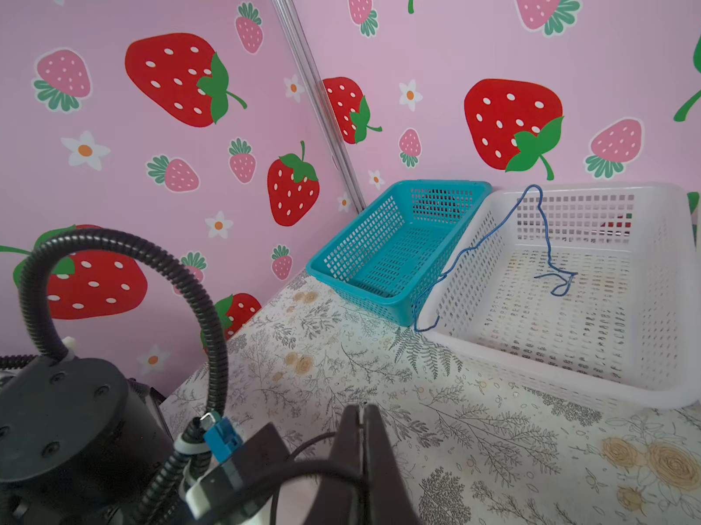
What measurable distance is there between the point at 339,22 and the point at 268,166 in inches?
13.88

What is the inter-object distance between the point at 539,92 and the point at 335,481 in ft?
2.048

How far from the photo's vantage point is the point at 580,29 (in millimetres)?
410

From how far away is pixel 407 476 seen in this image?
36.5 centimetres

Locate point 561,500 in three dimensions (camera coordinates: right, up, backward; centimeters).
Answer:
(21.4, -22.6, -29.4)

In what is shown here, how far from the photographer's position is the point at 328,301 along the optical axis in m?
0.677

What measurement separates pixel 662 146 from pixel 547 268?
0.751 feet

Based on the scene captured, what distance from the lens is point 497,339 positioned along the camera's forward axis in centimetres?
44.2

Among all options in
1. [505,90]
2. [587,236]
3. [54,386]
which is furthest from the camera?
[505,90]

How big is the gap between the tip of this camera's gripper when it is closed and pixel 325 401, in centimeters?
43.0

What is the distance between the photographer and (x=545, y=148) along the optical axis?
1.741 ft

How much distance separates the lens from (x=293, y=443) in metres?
0.456

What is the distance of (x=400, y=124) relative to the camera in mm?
718

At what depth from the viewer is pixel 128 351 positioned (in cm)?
64.3

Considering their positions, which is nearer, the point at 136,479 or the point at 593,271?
the point at 136,479

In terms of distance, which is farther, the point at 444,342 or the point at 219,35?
the point at 219,35

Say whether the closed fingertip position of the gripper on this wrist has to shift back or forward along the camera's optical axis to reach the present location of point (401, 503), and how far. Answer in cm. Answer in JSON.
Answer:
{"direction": "back", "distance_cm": 3.5}

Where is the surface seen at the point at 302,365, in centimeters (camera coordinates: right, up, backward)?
(-8.9, -18.2, -56.8)

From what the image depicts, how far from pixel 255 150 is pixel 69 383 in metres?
0.671

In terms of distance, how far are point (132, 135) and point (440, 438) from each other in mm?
726

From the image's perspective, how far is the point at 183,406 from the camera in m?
0.609

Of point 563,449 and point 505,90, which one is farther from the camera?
point 505,90

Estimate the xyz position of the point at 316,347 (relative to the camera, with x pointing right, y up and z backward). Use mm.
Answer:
(-66, -156, -587)

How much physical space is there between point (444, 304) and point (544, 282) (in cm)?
19.5

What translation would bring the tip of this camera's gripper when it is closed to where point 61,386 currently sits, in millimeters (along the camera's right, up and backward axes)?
(-154, -12, -67)

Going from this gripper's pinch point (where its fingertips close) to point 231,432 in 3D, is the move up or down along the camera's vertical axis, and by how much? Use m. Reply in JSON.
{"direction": "down", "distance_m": 0.031}

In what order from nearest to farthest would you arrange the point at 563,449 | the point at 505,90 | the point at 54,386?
the point at 54,386 < the point at 563,449 < the point at 505,90
